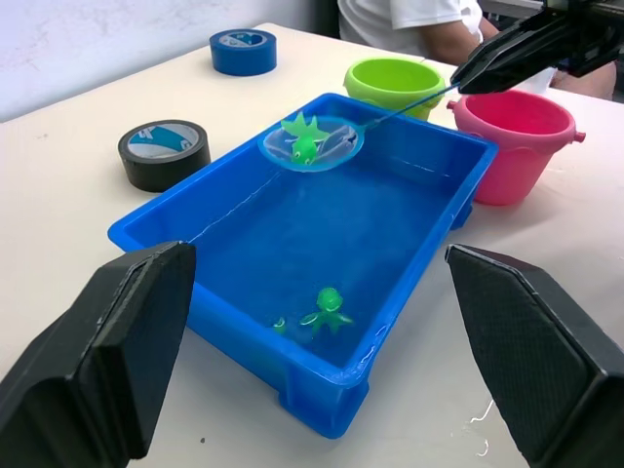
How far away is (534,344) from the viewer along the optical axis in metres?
0.067

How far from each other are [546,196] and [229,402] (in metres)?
0.400

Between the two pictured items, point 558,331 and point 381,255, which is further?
point 381,255

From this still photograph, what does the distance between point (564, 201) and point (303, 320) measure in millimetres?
343

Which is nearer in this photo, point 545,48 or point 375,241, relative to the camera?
point 545,48

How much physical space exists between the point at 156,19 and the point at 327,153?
2.074 feet

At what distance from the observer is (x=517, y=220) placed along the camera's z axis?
0.398 metres

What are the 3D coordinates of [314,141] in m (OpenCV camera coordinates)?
(0.002, -0.063, 0.264)

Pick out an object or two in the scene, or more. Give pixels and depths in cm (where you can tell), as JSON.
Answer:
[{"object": "pink bucket", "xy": [517, 136], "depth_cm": 35.0}, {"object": "lime green bucket", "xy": [395, 82]}]

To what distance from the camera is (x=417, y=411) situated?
0.245m

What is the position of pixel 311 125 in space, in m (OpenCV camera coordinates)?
(0.000, -0.077, 0.273)

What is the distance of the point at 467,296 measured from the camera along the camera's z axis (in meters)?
0.093

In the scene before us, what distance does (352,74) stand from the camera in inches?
17.68

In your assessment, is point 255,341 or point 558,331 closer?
point 558,331

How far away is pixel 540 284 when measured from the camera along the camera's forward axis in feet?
0.235

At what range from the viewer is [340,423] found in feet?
0.733

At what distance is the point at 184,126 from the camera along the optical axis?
42.5 centimetres

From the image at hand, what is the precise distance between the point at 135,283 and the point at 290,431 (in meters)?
0.198
